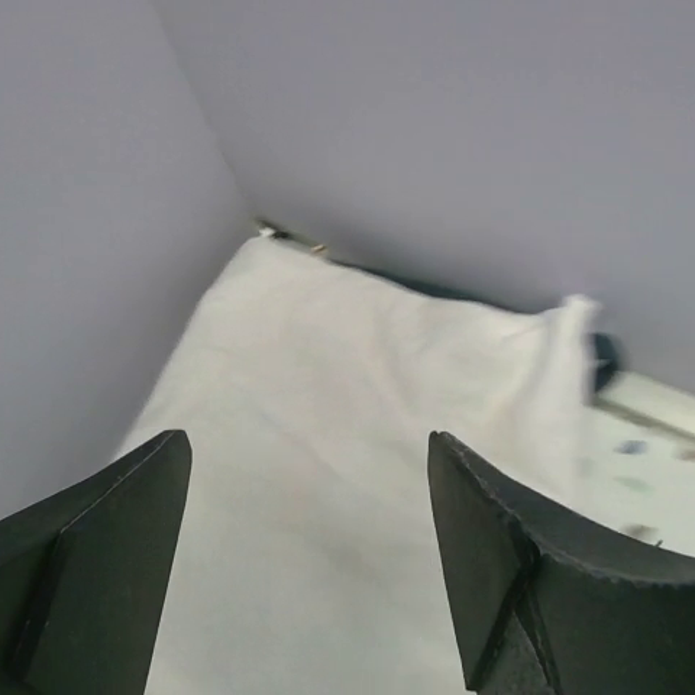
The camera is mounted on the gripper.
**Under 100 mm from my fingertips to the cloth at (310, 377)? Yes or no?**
no

